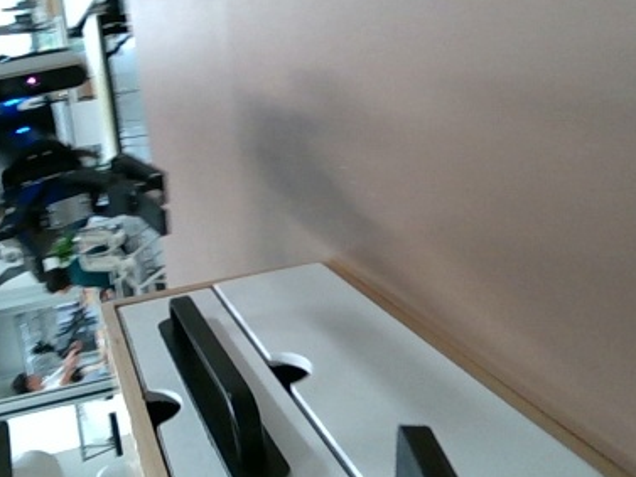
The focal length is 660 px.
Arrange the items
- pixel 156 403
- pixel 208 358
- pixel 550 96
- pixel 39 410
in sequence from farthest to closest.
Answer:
pixel 39 410 → pixel 156 403 → pixel 208 358 → pixel 550 96

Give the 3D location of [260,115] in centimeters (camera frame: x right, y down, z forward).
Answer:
(-6.3, -13.4, 70.2)

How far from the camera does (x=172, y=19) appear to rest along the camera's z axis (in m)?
1.02

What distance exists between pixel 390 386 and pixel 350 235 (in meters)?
0.19

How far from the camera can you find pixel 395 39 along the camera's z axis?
16.59 inches

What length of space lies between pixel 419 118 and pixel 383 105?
0.154 feet

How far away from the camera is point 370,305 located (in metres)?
0.49

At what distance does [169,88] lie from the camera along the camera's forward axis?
1159 millimetres

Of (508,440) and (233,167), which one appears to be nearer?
(508,440)

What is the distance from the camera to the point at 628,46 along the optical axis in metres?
0.27

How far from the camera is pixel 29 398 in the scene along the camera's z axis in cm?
161.9

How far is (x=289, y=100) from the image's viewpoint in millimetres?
619

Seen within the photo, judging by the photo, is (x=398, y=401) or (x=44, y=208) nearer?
(x=398, y=401)

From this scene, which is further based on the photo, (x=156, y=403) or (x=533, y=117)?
(x=156, y=403)

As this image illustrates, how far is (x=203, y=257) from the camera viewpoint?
1.14 metres

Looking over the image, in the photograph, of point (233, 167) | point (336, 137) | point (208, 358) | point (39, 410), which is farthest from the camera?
point (39, 410)

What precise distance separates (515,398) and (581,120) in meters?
0.15

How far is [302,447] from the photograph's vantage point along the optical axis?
330mm

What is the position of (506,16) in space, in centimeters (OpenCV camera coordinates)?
(9.2, -11.0, 32.4)

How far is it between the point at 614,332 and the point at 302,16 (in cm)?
36.7

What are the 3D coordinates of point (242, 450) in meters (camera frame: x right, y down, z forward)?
(-0.036, 0.100, 0.312)

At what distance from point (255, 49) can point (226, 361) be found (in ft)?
1.37

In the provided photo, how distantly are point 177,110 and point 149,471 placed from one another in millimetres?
878
